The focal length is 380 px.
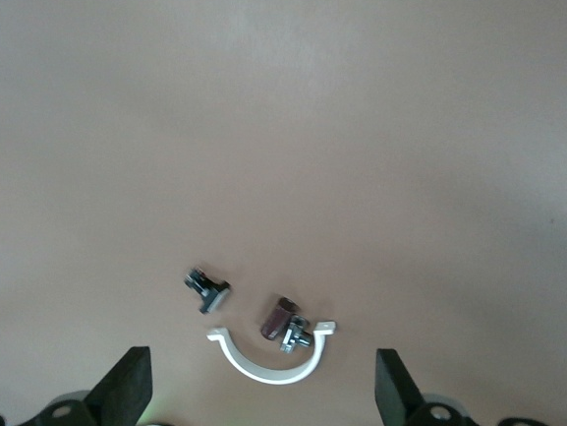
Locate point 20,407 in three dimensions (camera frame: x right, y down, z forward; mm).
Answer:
(-552, 408, 784)

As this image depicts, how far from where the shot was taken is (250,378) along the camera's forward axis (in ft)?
2.02

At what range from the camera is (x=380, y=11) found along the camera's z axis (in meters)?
0.44

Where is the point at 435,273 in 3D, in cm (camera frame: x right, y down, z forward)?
(20.0, 8.0, 49.6)

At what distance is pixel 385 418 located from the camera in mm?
131

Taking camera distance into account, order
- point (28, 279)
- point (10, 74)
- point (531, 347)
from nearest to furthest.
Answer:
point (531, 347), point (10, 74), point (28, 279)

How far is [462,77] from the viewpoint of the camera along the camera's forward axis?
432mm

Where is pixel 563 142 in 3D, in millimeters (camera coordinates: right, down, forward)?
(313, -79, 422)

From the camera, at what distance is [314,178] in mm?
504

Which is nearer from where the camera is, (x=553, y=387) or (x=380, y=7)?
(x=380, y=7)

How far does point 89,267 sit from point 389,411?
627mm

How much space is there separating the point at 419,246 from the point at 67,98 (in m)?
0.55

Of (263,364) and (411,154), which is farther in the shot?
(263,364)

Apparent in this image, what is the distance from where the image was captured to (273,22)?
1.537ft

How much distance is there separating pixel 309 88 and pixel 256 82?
68mm

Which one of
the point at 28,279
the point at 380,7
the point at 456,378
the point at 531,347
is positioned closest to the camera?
the point at 380,7

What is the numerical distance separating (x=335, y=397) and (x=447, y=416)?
538mm

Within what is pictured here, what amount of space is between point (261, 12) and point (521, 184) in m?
0.37

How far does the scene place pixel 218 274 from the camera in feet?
1.90

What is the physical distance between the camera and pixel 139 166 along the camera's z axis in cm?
56.7

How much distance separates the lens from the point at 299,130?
0.49 meters

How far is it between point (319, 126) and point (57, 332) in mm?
610
